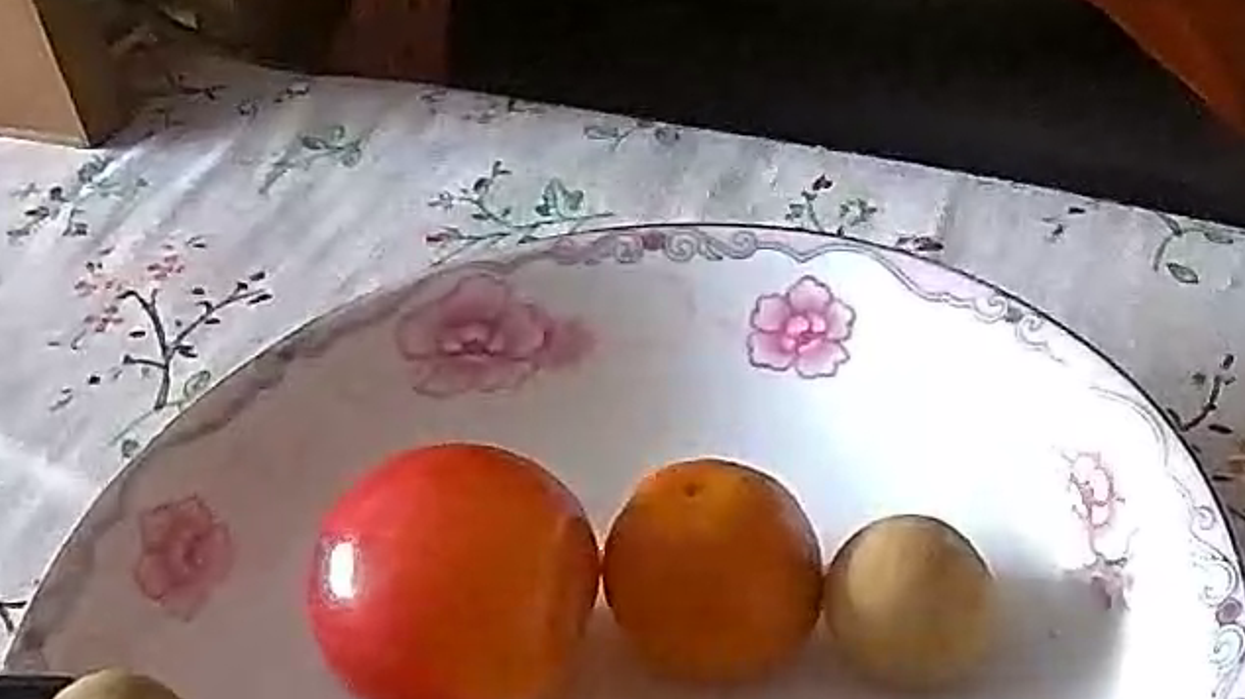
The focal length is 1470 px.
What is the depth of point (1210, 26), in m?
0.33
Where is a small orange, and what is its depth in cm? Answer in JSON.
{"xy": [713, 570], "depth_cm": 20.8}
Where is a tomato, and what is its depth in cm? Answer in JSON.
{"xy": [450, 588], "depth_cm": 19.6}
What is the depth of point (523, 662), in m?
0.20
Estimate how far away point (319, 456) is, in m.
0.25
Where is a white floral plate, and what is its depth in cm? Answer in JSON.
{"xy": [886, 385], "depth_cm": 24.4}
